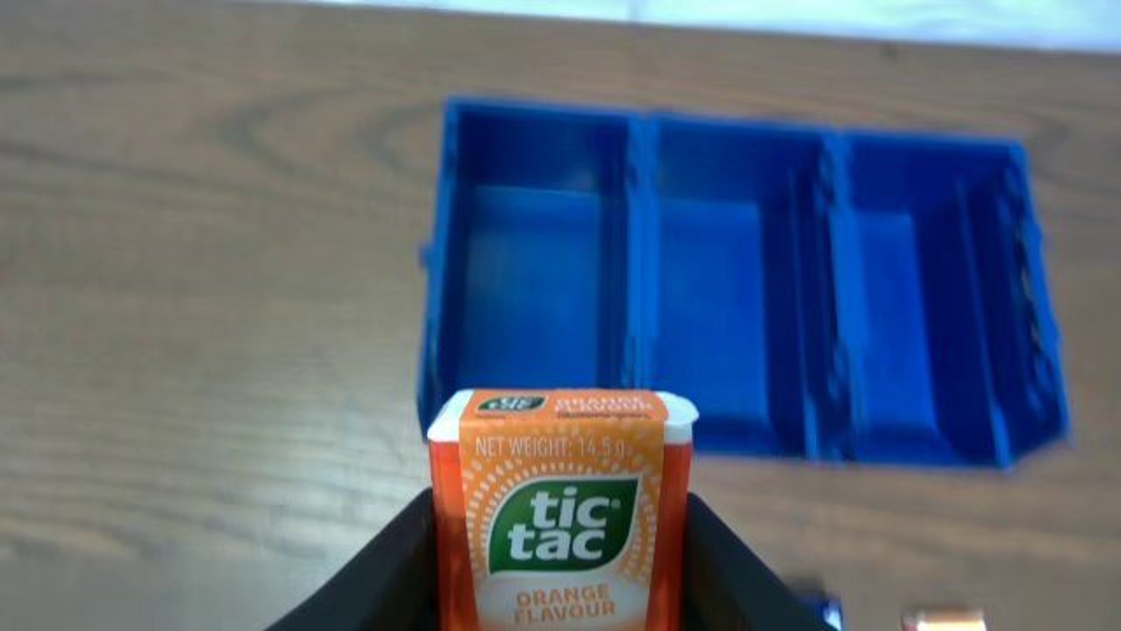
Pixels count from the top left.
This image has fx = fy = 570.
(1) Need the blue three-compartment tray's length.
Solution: approx. 29.8 cm
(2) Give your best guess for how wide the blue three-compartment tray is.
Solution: approx. 17.1 cm
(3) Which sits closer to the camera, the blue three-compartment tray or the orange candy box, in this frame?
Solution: the orange candy box
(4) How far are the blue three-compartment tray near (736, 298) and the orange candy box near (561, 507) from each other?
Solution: approx. 29.8 cm
